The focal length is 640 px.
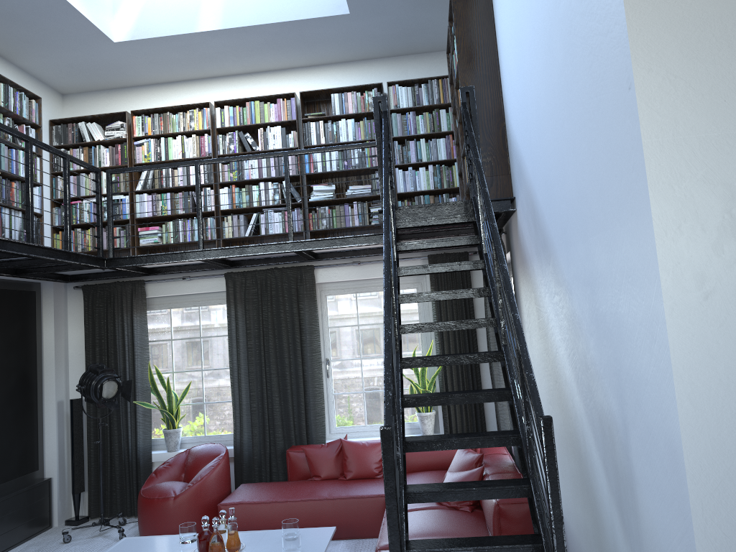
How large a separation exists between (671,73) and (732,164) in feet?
1.03

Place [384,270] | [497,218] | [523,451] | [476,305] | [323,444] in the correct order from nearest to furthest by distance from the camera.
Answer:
[523,451] → [384,270] → [497,218] → [323,444] → [476,305]

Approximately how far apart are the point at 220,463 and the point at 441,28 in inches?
181

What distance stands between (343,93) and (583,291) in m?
4.48

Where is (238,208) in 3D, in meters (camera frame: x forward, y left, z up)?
(6.47, 1.32, 0.43)

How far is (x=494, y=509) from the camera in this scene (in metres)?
3.93

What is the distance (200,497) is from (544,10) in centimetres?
476

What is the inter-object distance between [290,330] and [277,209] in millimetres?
1228

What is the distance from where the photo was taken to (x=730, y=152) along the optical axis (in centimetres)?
181

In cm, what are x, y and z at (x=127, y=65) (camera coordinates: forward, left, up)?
(645, 243, 188)

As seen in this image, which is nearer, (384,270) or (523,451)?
(523,451)

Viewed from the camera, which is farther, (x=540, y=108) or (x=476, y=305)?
(x=476, y=305)

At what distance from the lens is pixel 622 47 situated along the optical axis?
76.4 inches

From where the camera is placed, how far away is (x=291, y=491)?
544 centimetres

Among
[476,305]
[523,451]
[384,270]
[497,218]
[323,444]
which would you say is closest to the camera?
[523,451]

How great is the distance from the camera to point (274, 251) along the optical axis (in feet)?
18.7

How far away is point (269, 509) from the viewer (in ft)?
17.4

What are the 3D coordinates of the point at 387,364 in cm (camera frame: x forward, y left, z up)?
(264, -8, -47)

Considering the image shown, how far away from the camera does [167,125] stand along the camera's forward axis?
21.8 feet

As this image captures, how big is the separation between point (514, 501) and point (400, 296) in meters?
1.48

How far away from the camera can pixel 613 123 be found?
6.85 ft

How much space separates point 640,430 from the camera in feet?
6.85

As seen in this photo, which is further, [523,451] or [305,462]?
[305,462]
